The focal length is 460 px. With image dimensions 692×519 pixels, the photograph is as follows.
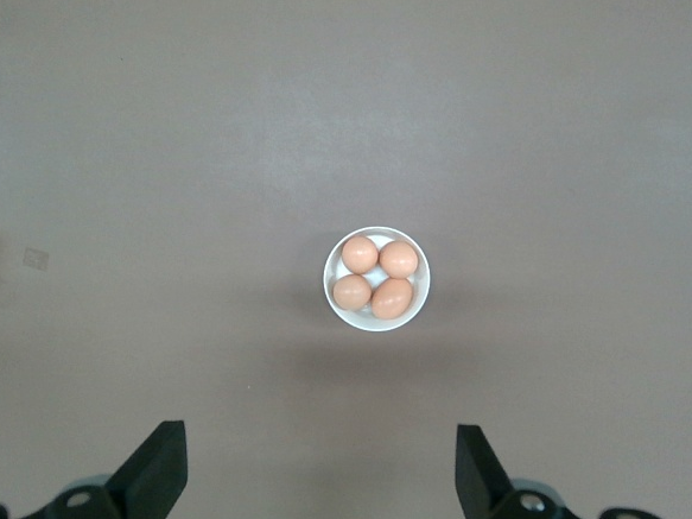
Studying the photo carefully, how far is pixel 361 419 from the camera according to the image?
58.3cm

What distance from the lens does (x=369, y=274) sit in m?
0.531

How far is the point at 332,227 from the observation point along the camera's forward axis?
0.553 m

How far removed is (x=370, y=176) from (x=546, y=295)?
0.260 meters

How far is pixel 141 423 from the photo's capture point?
58.9cm

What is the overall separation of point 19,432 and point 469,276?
608mm

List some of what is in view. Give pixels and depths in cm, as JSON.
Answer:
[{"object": "bowl", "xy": [330, 283], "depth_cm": 52.6}]

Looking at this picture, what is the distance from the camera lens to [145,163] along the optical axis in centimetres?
54.8

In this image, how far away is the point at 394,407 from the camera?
58.0cm

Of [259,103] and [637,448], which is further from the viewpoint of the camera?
[637,448]

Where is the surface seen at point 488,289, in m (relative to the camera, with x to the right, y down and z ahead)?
(0.175, 0.036, 0.559)

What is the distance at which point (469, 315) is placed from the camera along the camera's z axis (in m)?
0.563

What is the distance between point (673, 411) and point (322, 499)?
1.542 ft

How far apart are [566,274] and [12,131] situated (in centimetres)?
68.5

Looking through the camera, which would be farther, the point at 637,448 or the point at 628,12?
the point at 637,448

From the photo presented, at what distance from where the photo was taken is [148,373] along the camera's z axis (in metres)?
0.580

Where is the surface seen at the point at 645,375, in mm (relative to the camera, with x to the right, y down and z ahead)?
(381, 148, 569)
